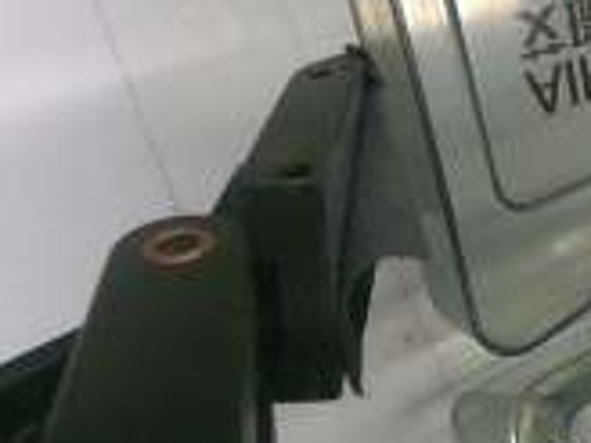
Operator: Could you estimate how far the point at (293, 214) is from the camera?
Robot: The depth is 8.2 cm.
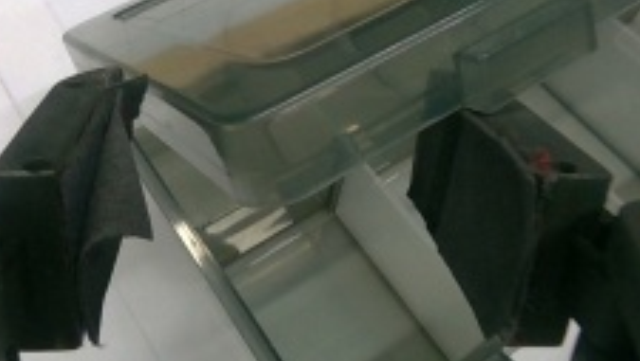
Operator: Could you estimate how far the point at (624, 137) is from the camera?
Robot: The depth is 22.2 cm.
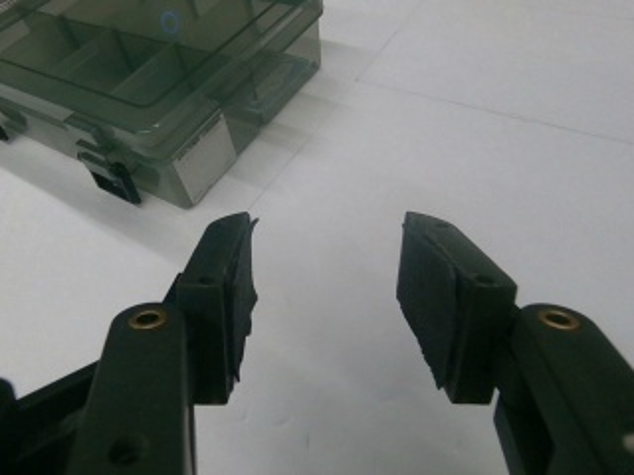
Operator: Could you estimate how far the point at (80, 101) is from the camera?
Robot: The depth is 17.7 cm.
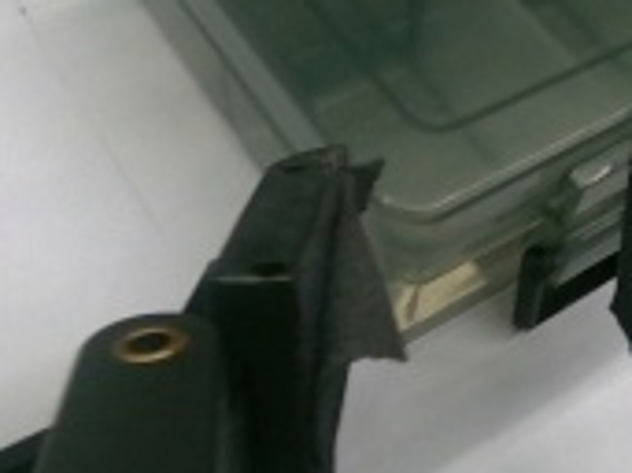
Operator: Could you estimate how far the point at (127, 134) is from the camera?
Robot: The depth is 18.6 cm.
